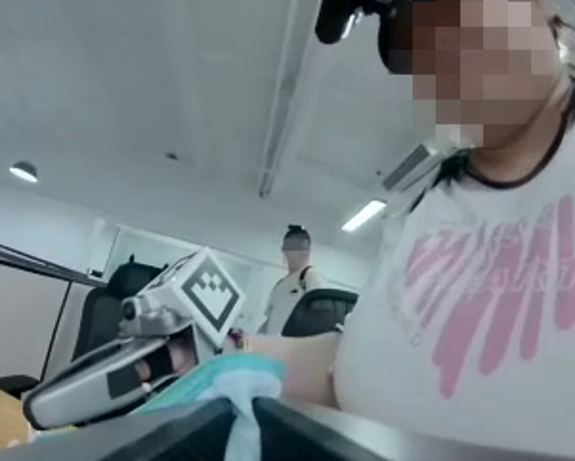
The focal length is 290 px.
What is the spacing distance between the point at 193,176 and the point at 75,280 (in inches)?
170.03

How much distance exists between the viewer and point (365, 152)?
3.682m

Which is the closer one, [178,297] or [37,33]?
[178,297]

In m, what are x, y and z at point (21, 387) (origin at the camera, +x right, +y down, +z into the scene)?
(-0.803, 0.476, 0.572)

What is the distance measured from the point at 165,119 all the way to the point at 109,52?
1216 millimetres

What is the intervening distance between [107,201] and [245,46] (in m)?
3.526

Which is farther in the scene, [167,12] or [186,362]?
[167,12]

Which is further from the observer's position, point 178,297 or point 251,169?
point 251,169

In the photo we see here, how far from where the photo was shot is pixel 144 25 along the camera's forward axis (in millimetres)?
2431

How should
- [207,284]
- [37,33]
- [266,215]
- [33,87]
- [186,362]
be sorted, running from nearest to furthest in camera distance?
[186,362] < [207,284] < [37,33] < [33,87] < [266,215]

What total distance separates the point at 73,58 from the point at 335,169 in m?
3.739

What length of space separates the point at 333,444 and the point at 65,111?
16.917 feet

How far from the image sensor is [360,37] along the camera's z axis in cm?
231.6

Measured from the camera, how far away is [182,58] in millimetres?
2830

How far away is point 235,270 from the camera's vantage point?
4.684 metres

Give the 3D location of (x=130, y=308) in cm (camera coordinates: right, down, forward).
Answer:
(-13.9, 6.9, 22.5)

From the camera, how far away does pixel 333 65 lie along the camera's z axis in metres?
2.625

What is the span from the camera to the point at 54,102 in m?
3.261

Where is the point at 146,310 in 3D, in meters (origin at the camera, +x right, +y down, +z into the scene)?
(-0.123, 0.070, 0.225)

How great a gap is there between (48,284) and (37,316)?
0.122 meters

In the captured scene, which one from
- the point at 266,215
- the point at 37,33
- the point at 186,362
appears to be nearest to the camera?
the point at 186,362

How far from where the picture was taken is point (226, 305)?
239 mm

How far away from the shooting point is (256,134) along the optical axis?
388.0 centimetres
